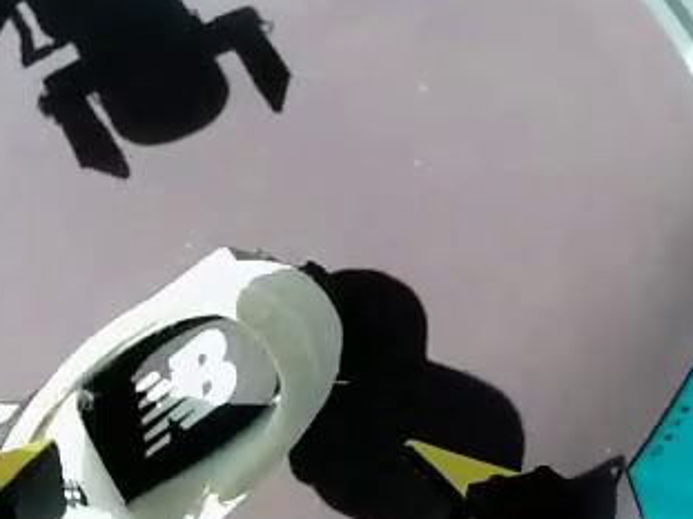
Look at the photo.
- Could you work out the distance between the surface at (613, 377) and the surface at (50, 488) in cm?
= 32.9
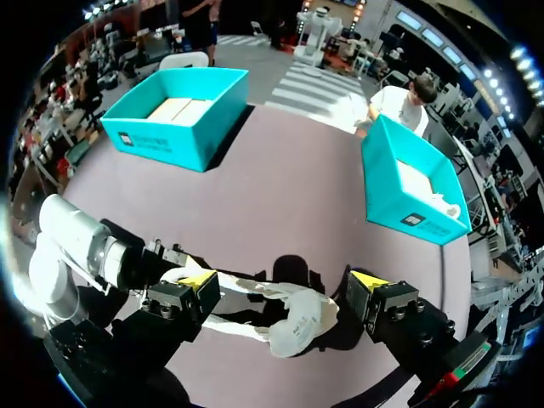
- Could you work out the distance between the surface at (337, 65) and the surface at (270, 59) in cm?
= 176.1
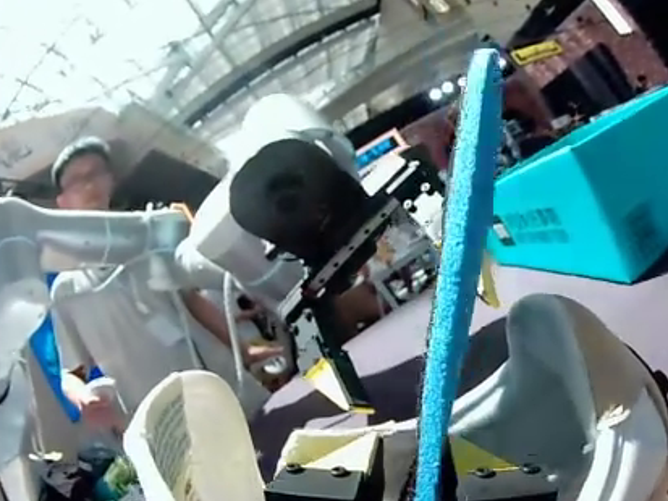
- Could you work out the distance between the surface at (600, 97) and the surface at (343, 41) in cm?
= 460.6
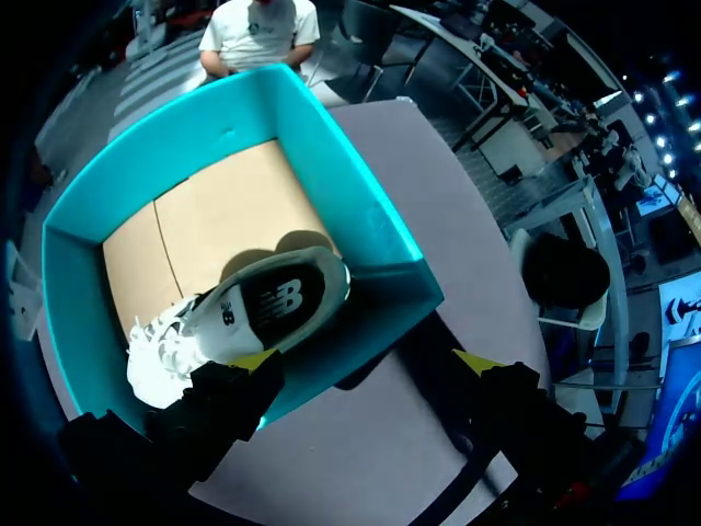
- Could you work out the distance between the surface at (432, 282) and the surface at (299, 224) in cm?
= 18.7
